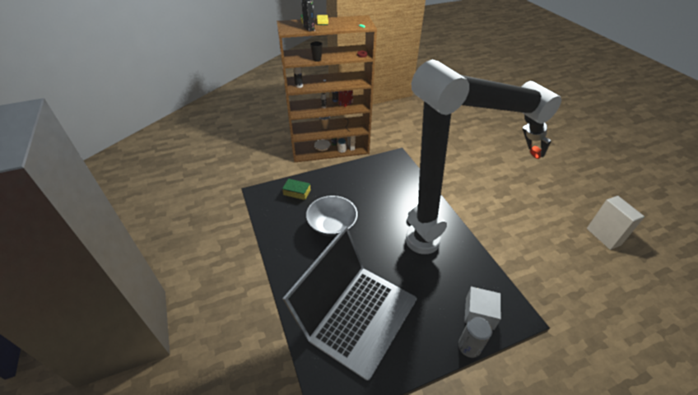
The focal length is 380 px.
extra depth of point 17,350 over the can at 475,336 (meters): 1.0
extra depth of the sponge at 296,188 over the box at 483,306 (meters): 0.4
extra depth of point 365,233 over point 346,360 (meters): 0.3
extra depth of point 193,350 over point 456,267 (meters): 0.7
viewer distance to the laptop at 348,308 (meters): 1.2
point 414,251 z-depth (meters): 1.4
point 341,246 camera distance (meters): 1.2
